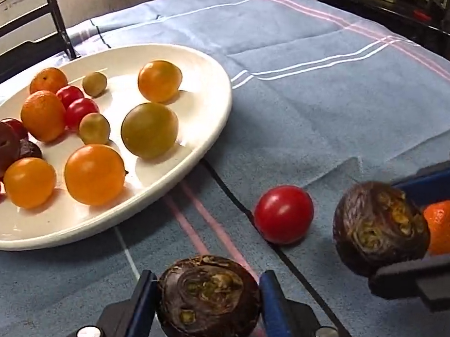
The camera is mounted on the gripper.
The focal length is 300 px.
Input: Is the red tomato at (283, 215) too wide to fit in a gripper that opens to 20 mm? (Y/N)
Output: Y
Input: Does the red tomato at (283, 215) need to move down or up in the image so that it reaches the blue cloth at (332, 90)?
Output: up
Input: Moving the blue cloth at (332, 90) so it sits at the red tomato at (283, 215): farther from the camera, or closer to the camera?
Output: closer
